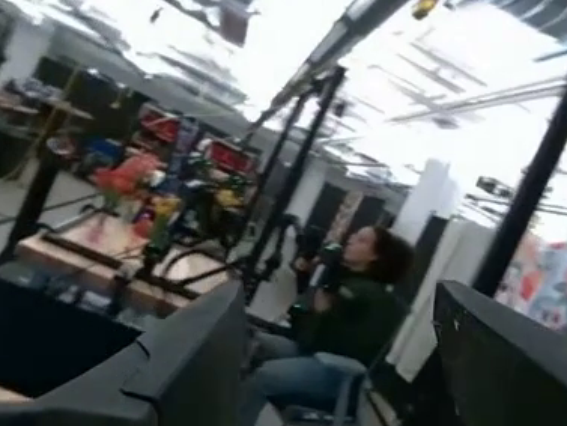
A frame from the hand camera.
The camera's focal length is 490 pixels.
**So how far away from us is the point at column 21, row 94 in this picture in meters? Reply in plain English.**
I'd say 5.28 meters.

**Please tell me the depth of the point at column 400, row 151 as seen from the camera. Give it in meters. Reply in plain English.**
Estimated at 5.14 meters.

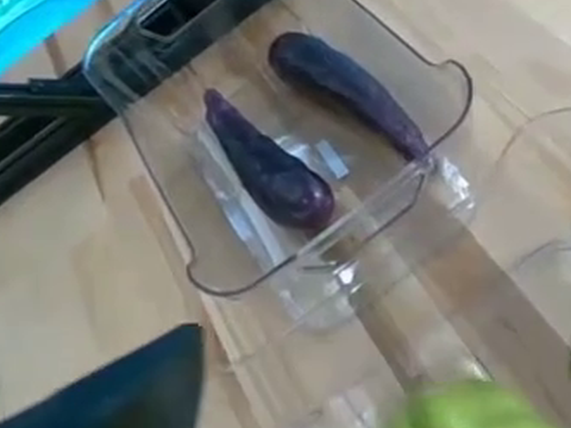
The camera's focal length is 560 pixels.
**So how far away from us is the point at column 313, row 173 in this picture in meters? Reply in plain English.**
I'd say 0.38 meters.

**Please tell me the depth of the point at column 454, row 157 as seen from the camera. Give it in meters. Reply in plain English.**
Estimated at 0.37 meters.

